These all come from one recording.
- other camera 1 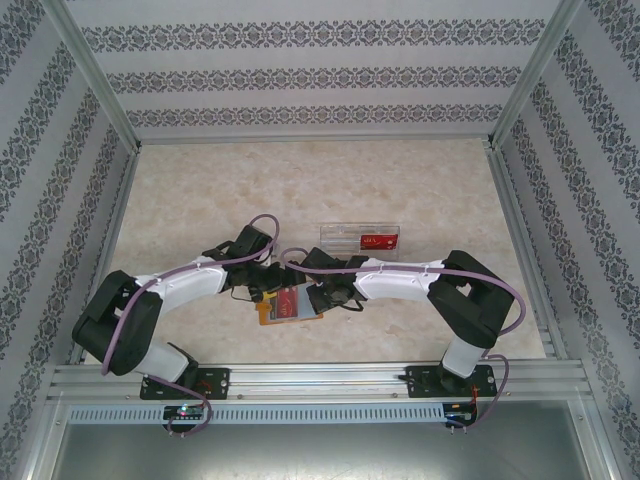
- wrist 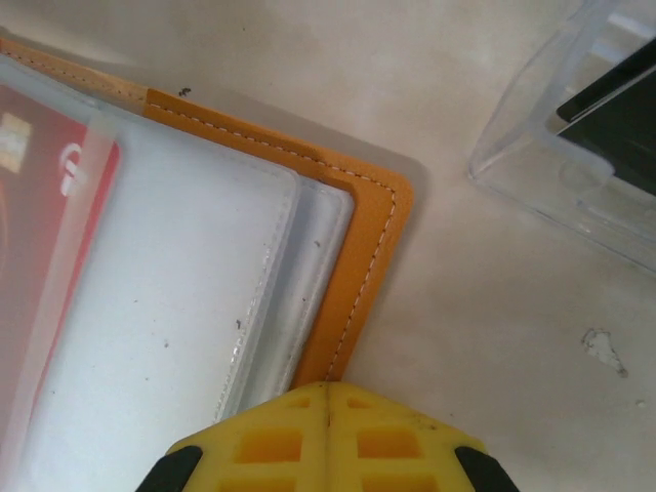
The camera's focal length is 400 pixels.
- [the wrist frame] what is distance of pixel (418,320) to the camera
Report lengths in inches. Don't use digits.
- Four inches
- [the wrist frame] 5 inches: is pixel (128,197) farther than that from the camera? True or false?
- False
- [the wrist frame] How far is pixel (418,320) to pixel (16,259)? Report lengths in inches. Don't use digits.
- Four inches
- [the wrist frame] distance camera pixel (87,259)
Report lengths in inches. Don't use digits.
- Three inches
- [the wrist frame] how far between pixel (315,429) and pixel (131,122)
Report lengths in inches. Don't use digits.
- Three inches
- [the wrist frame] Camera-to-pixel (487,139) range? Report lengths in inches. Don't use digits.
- Three inches
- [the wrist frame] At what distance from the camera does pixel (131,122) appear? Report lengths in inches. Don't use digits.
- Three inches
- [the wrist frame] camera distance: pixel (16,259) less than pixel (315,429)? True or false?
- False
